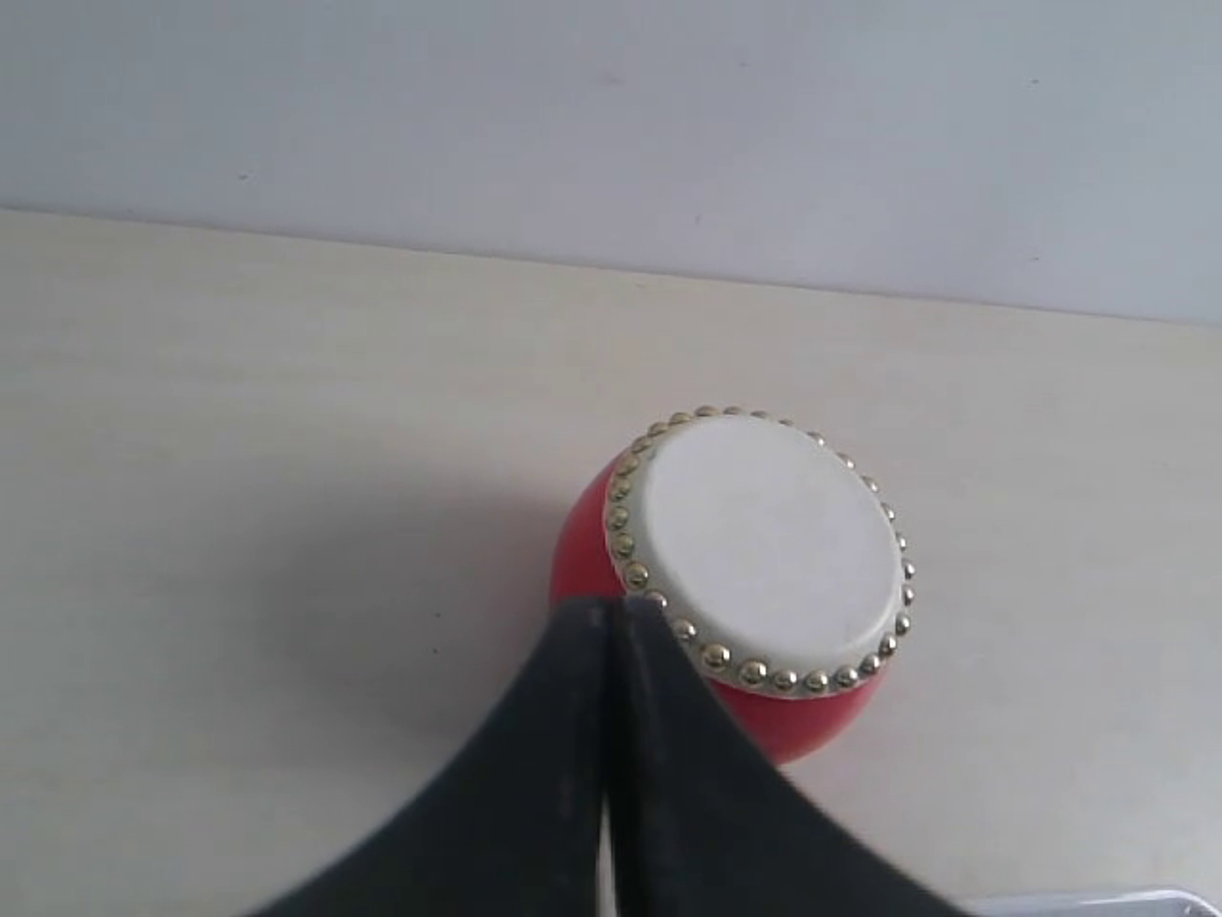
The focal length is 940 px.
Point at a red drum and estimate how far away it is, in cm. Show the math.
Pixel: (728, 516)
Edges: (611, 463), (889, 662)
Size in the image = √((889 − 611)² + (662 − 463)²) = 342 px
Real size ≈ 12.6 cm
Depth = focal length × real size / size in the image = 940 × 12.6 / 342 = 34.6 cm
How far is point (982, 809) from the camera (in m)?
0.430
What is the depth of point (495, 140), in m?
0.508
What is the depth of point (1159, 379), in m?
0.682
